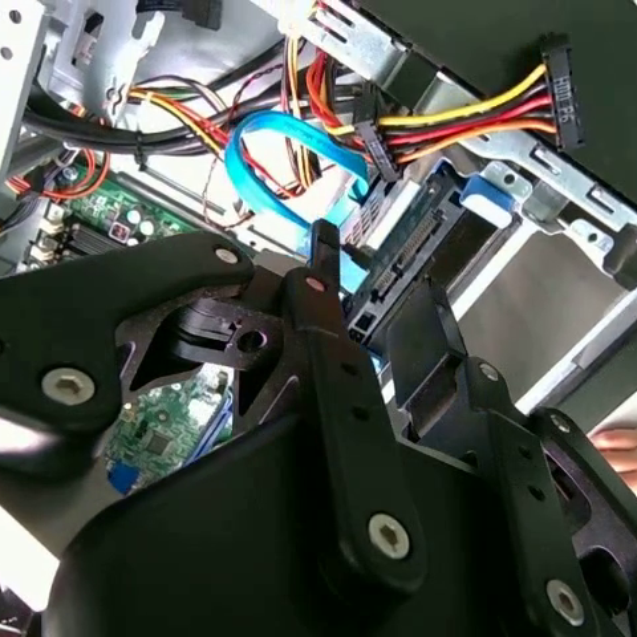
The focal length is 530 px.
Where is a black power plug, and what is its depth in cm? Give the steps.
Pixel: (558, 93)
Edge pixels: (554, 34), (570, 147)
Span in pixels = sqrt((570 - 554)^2 + (147 - 34)^2) = 114 px
Actual span: about 2.6 cm
Distance = focal length * actual span / span in pixels = 530 * 2.6 / 114 = 12.1 cm
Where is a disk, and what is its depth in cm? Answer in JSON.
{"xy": [398, 254], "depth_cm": 18.4}
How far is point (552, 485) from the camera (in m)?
0.094
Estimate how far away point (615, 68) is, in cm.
13.0
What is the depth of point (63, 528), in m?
0.061
